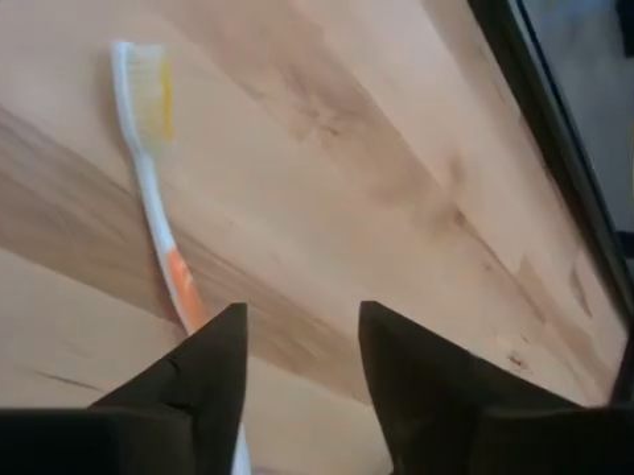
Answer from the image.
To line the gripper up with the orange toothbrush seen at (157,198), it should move 1.9 in to the left and 0.7 in up.
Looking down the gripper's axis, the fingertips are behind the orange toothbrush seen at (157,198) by 1.8 in.
